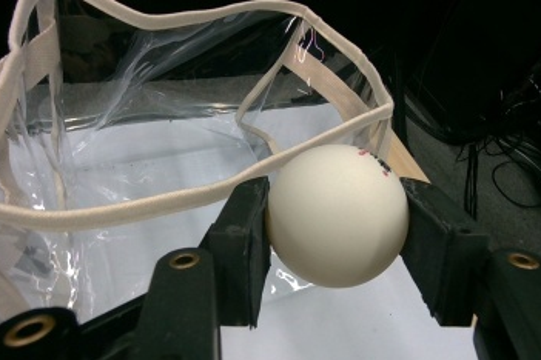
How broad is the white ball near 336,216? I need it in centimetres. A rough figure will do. Around 4 cm.
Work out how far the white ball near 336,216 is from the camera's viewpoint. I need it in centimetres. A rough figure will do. Around 8 cm.
